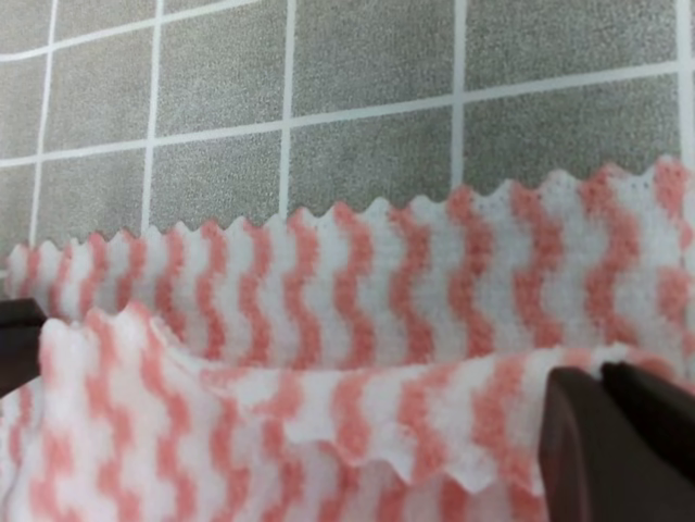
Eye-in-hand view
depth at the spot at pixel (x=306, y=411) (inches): 6.1
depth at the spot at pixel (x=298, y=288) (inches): 6.8
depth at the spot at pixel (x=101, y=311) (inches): 7.6
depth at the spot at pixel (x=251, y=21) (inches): 7.7
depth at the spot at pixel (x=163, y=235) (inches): 7.8
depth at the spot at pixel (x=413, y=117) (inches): 6.6
